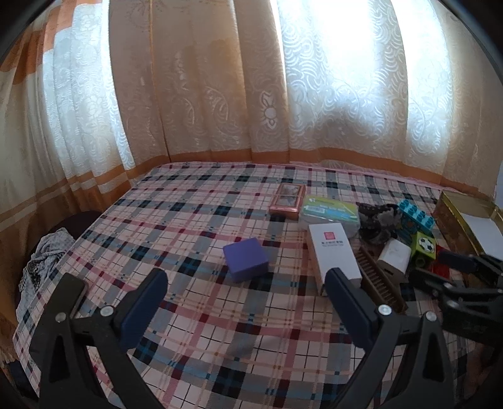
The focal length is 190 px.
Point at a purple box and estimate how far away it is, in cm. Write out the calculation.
Position in the image: (247, 259)
Edge pixels: (227, 265), (266, 254)
Size in the image = √((266 − 227)² + (265 − 254)²) = 41 px
Real size ≈ 4.0 cm
Depth = focal length × real size ÷ size in the image = 190 × 4.0 ÷ 41 = 18.5 cm
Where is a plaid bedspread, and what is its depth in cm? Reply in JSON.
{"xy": [259, 343], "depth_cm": 13.4}
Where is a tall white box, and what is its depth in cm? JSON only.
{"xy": [329, 246], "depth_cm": 17.8}
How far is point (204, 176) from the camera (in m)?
0.40
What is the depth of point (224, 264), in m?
0.21
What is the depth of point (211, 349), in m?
0.13
